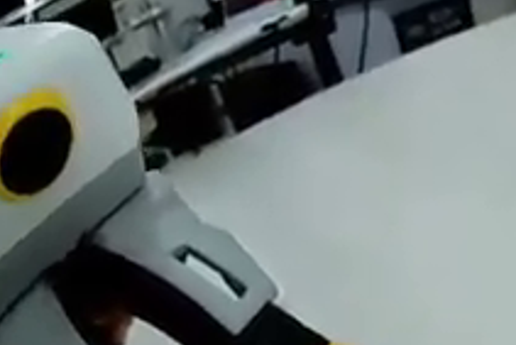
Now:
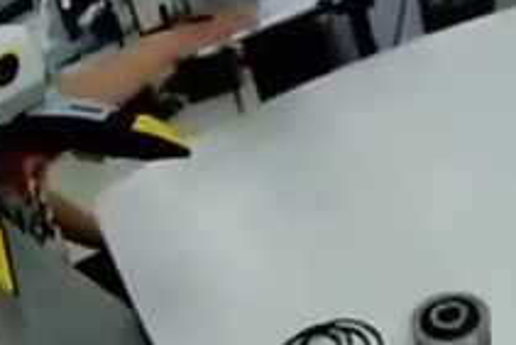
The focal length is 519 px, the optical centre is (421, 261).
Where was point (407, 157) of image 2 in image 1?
[358, 214]
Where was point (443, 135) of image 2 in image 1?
[409, 178]
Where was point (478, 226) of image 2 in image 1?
[457, 320]
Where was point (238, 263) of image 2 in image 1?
out of view
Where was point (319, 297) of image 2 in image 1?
out of view
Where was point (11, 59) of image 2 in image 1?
moved
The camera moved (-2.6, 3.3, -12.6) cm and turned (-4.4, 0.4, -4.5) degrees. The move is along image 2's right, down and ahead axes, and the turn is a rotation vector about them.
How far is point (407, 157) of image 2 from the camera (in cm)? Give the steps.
Same point in image 1: (358, 214)
Lens distortion: small
With the camera's turn undone = (358, 214) rotated by (4.4, -0.4, 4.5) degrees = (359, 168)
Disparity in x = 359 - 407 = -48 px
Pixels from centre = 359 - 421 = -62 px
Depth = (focal length * move right - pixels from centre * move ahead) / disparity = (519 * (-2.6) - (-62) * (-12.6)) / (-48) = (-1349.4 - 781.2) / (-48) = -2130.6 / (-48) = 44.4 cm
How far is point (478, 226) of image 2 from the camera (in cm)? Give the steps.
Same point in image 1: (457, 320)
Lens distortion: small
With the camera's turn undone = (457, 320) rotated by (4.4, -0.4, 4.5) degrees = (450, 282)
Disparity in y = 282 - 226 = 56 px
Pixels from centre = 282 - 261 = 21 px
Depth = (focal length * move down - pixels from centre * move ahead) / disparity = (519 * 3.3 - 21 * (-12.6)) / 56 = (1712.7 - (-264.6)) / 56 = 1977.3 / 56 = 35.3 cm
